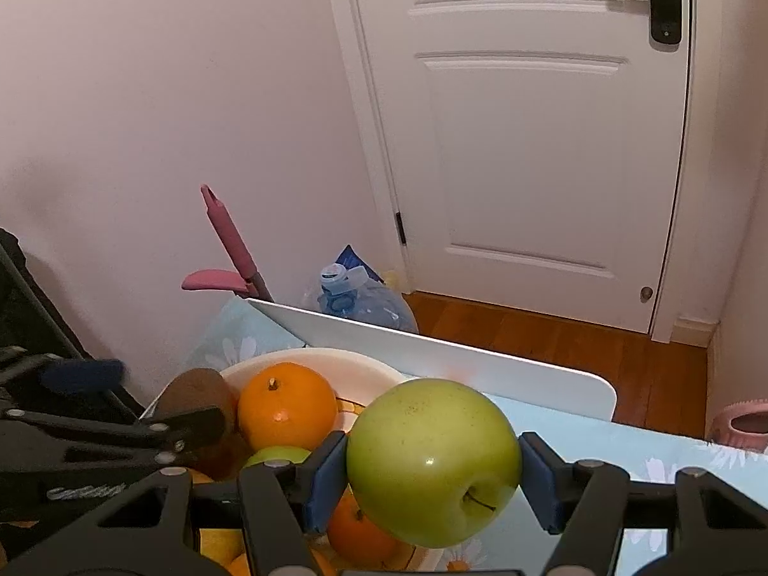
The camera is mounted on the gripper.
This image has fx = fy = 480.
The green apple at (432, 452): how wide? Answer: It measures about 4.7cm.
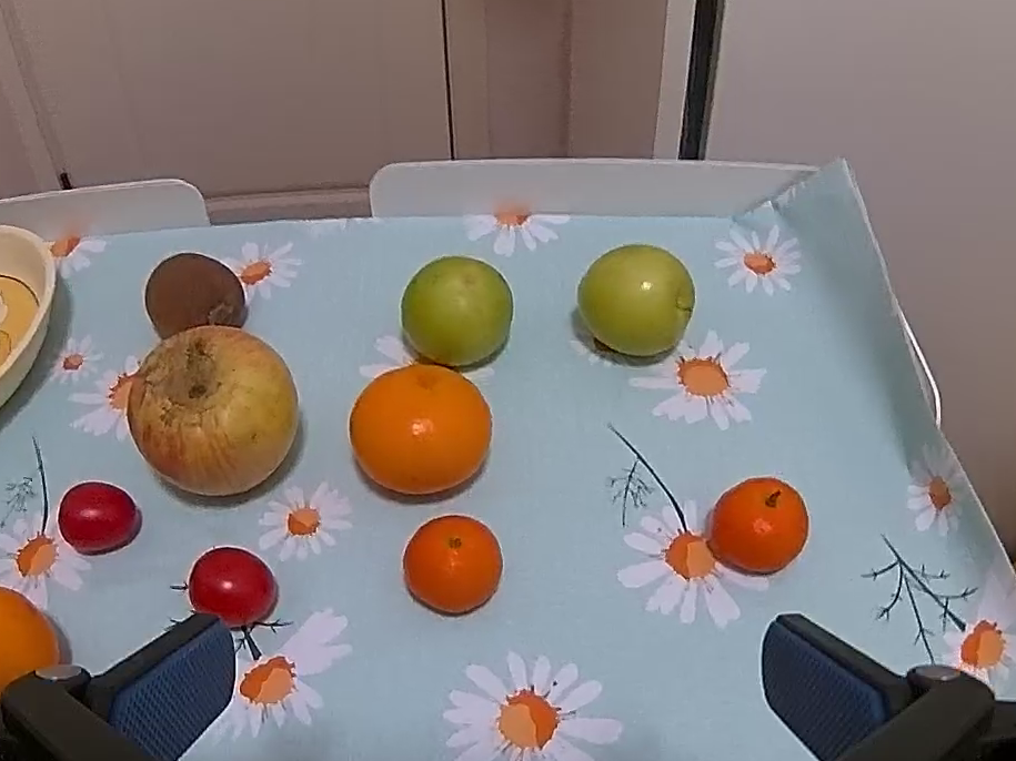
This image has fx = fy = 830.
The green fruit at (637, 296): how wide? Answer: It measures about 5.4cm.
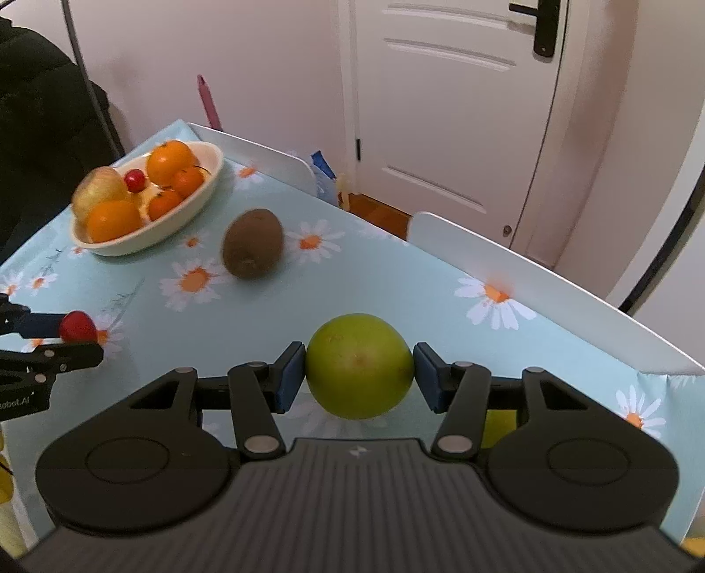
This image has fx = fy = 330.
The apple at (358, 361): how wide? Answer: It measures about 4.3cm.
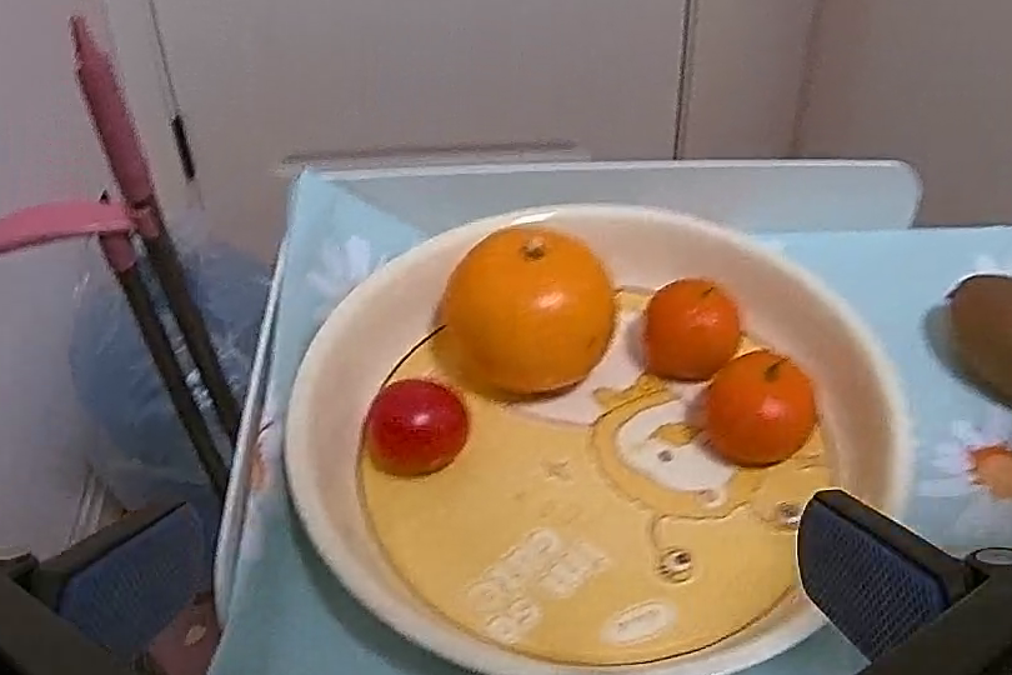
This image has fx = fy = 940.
The small red fruit at (417, 426): how wide? Answer: It measures about 3.4cm.
